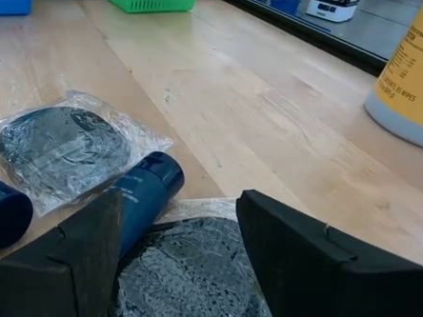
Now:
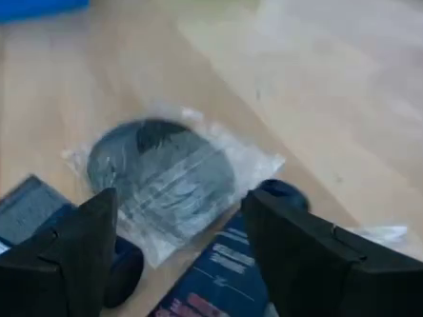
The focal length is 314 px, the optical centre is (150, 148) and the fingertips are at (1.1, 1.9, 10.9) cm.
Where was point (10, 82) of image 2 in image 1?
out of view
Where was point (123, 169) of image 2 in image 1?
[29, 141]
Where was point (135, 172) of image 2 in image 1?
[39, 143]
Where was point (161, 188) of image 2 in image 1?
[60, 155]
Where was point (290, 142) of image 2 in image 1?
[185, 136]
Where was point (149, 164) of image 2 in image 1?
[53, 137]
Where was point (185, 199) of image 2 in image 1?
[80, 165]
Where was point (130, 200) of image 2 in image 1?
[29, 164]
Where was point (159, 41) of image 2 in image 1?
[89, 50]
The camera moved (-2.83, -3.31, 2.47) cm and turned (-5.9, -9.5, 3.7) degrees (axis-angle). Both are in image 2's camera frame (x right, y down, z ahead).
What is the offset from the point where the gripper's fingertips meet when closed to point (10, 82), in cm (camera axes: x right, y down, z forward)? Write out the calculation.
Match in image 1: out of view, so can't triangulate
Depth by eye ≈ 28.4 cm
Right of the camera = (x - centre x) * depth / focal length = (10 - 150) * 28.4 / 314 = -12.7 cm
Down from the camera = (y - centre y) * depth / focal length = (82 - 148) * 28.4 / 314 = -6.0 cm
Offset = (right, down, depth) - fingertips = (-12.7, -6.0, 28.4) - (1.1, 1.9, 10.9) = (-13.8, -7.9, 17.5) cm
If I closed now, would that point be between the fingertips? no
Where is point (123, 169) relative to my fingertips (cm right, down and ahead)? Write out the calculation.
Match in image 1: (29, 141)
Lens distortion: small
With the camera's turn undone = (29, 141) rotated by (5.9, 9.5, -3.7) degrees = (84, 115)
Shift in y = 115 - 169 = -54 px
Pixels from centre = 115 - 148 = -33 px
Depth = (focal length * move down - pixels from centre * move ahead) / shift = (314 * (-3.31) - (-33) * 2.47) / (-54) = (-1039.34 - (-81.51)) / (-54) = -957.83 / (-54) = 17.7 cm
Right of the camera = (x - centre x) * depth / focal length = (123 - 150) * 17.7 / 314 = -1.5 cm
Down from the camera = (y - centre y) * depth / focal length = (169 - 148) * 17.7 / 314 = 1.2 cm
Offset = (right, down, depth) - fingertips = (-1.5, 1.2, 17.7) - (1.1, 1.9, 10.9) = (-2.6, -0.7, 6.8) cm
If I closed now, would that point be between the fingertips? no
